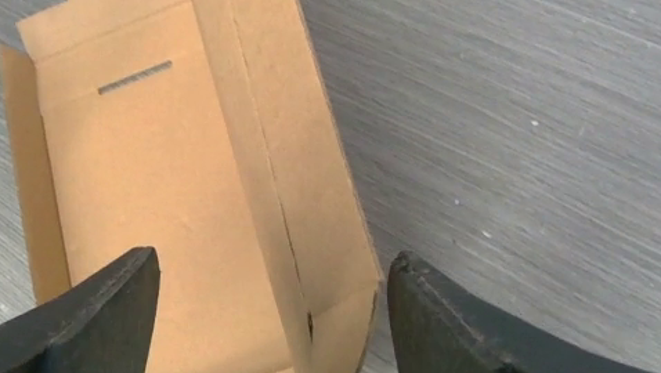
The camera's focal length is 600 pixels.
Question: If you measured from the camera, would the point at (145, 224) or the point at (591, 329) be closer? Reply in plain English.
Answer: Looking at the point at (145, 224) and the point at (591, 329), the camera sits closer to the point at (591, 329).

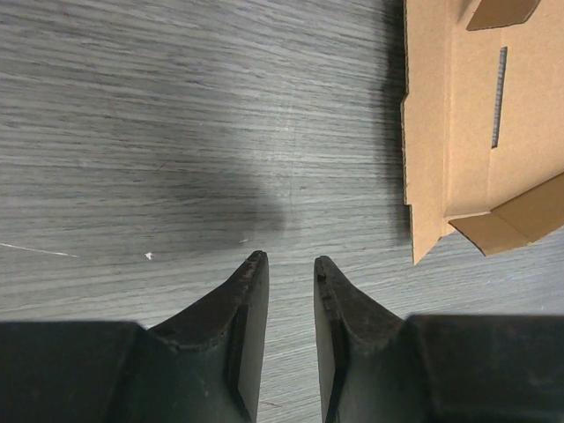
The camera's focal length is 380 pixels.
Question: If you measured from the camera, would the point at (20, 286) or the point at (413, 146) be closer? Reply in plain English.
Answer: Looking at the point at (20, 286) and the point at (413, 146), the camera sits closer to the point at (20, 286).

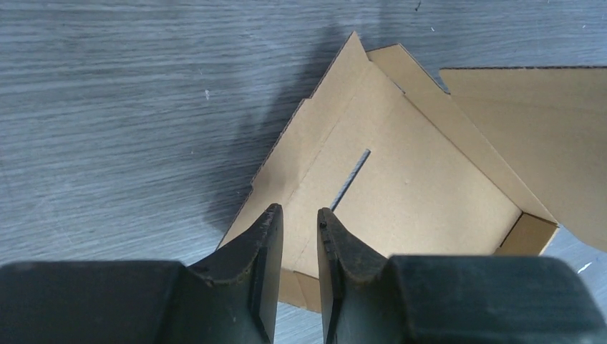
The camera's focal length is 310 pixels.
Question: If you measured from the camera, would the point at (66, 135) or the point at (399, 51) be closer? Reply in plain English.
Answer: Looking at the point at (66, 135) and the point at (399, 51), the camera sits closer to the point at (66, 135).

